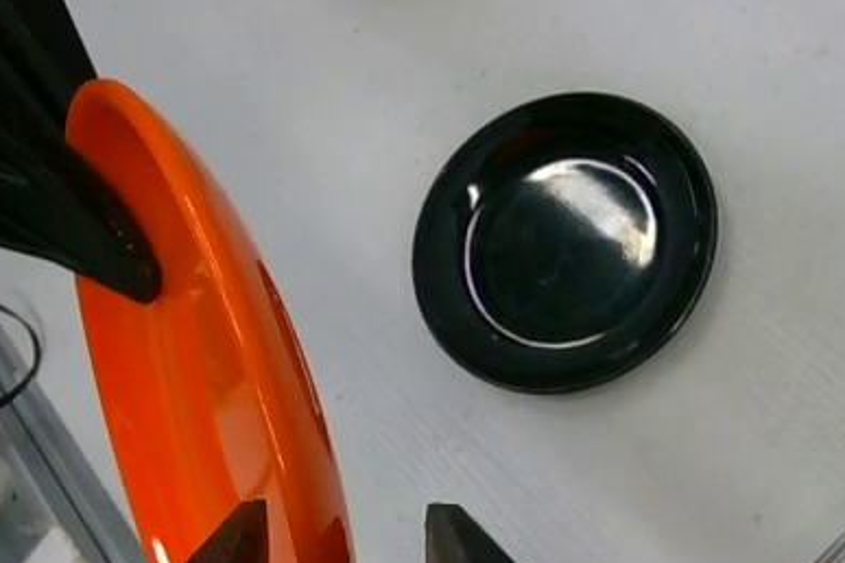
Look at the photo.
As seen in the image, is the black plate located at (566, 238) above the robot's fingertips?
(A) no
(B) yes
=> B
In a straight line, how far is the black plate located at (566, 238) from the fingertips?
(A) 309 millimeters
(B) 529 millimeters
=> A
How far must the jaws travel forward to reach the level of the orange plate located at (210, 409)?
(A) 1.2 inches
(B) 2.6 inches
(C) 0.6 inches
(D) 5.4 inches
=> B
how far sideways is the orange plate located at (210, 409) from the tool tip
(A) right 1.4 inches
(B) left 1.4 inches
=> B
